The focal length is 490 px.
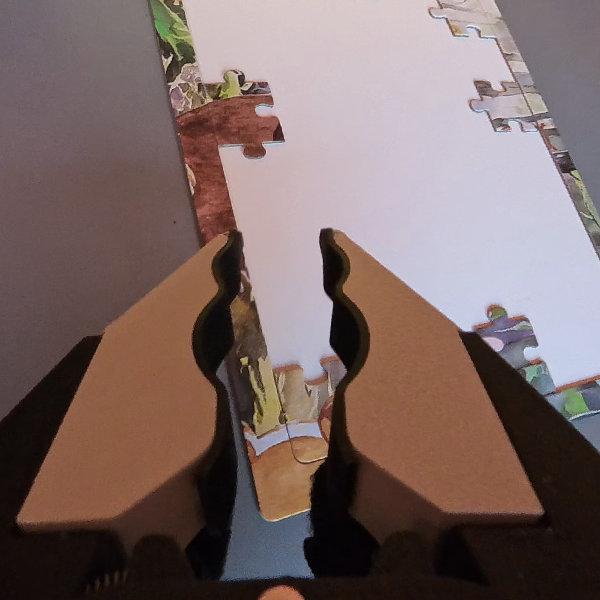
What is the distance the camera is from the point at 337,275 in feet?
0.40

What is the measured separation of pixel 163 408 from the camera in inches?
3.13

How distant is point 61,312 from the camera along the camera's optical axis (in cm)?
17.3

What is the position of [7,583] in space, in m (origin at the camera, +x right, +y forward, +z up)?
(-0.034, 0.058, -0.033)

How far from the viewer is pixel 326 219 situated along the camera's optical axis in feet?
0.71

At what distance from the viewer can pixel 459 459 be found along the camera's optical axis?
73mm

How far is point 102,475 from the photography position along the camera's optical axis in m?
0.07

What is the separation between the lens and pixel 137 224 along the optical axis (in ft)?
0.63

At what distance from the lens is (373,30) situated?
266 millimetres

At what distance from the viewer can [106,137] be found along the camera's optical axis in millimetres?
199
